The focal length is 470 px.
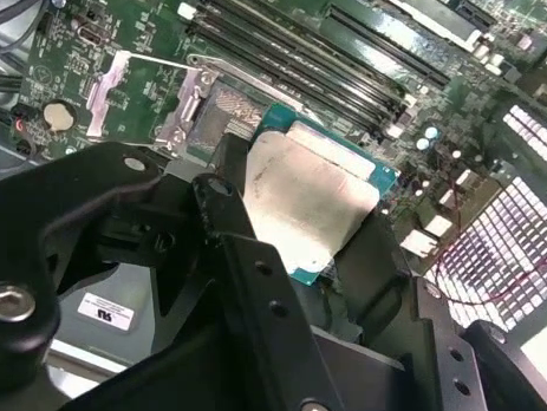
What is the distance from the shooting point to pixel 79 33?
28.6cm

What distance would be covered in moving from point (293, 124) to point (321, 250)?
45 millimetres

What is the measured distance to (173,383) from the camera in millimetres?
68

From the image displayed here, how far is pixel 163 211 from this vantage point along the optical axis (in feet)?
0.346

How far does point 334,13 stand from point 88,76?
0.166 metres

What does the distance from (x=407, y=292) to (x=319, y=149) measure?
0.161 feet

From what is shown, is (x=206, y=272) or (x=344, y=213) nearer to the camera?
(x=206, y=272)

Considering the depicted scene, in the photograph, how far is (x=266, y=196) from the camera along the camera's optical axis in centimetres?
14.8

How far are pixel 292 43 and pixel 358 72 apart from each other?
0.153 feet

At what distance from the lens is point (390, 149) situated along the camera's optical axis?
33.2 centimetres

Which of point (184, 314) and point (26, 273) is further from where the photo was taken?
point (184, 314)

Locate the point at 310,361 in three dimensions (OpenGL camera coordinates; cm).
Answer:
(0.6, -2.4, -7.2)

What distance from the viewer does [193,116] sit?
0.318 m

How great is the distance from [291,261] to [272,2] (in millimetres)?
188

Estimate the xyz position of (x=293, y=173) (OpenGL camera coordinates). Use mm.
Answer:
(6, 10, -144)

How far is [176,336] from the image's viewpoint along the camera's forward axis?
0.324 feet

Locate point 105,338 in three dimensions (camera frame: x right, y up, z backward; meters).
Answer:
(-0.093, -0.074, -0.257)

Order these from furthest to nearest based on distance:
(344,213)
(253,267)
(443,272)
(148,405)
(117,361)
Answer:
(443,272) > (117,361) > (344,213) > (253,267) > (148,405)

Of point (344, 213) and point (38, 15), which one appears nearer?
point (344, 213)

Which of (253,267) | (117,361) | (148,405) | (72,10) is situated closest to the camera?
(148,405)

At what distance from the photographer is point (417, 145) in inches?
12.63

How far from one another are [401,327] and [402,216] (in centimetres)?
25.5

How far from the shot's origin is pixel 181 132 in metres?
0.323
